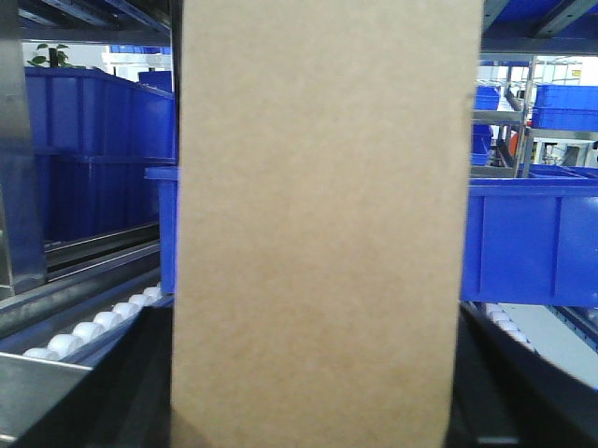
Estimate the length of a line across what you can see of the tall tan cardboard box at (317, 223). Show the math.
Actual span ≈ 4.9 cm
Opposite edges: (179, 219), (464, 228)
Apparent span = √((464 − 179)² + (228 − 219)²) = 285 px
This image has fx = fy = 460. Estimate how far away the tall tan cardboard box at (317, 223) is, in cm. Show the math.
Depth = focal length × actual span / apparent span = 460 × 4.9 / 285 = 7.9 cm
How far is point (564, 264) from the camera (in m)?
0.652
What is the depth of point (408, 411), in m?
0.081
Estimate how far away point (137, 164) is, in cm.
101.5
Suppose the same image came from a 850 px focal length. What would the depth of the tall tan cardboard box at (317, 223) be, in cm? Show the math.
Depth = focal length × actual span / apparent span = 850 × 4.9 / 285 = 14.6 cm
